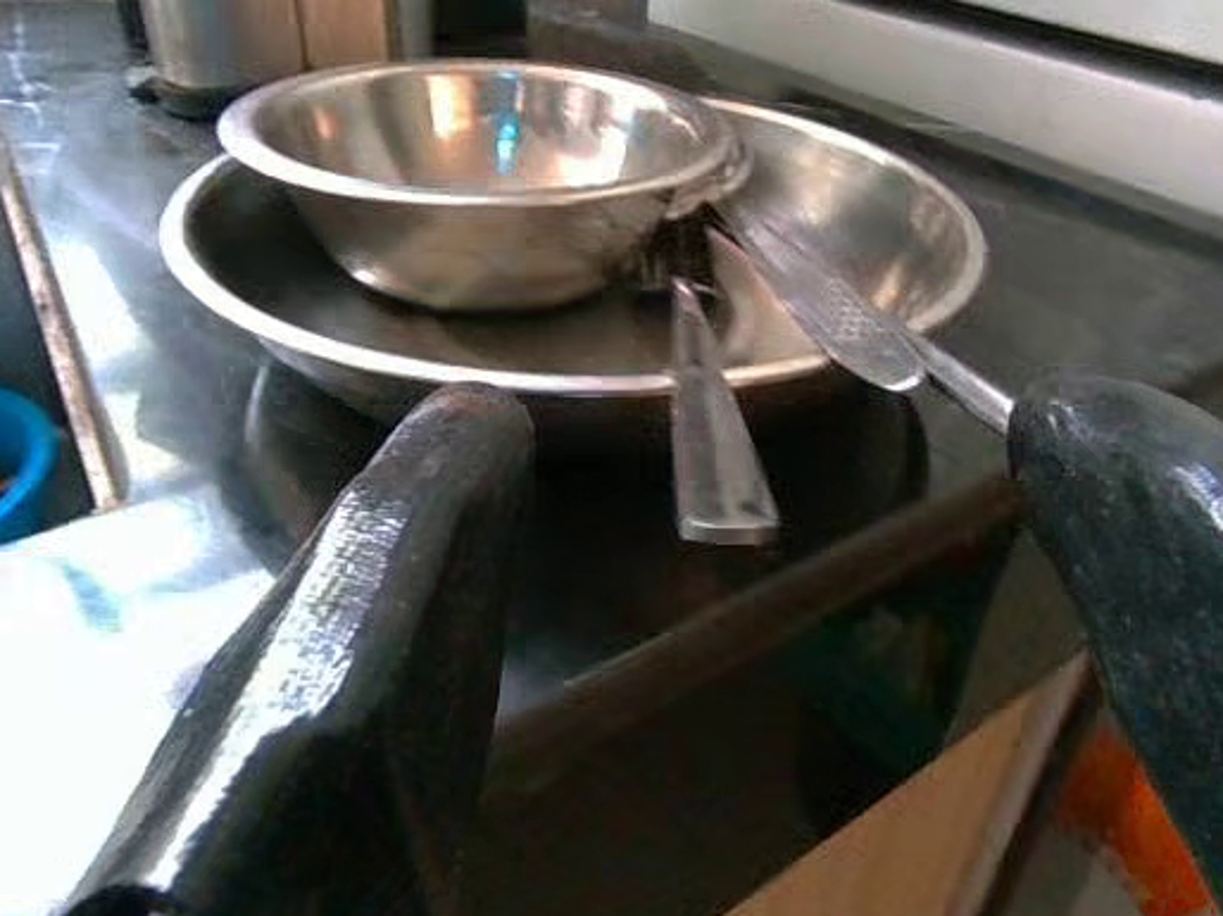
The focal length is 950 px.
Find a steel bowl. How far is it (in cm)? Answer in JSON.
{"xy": [474, 162], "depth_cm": 25.6}
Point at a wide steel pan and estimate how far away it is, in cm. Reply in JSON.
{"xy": [869, 222], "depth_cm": 24.5}
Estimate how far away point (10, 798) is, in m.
0.114
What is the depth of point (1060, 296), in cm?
26.5
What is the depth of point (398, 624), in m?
0.062
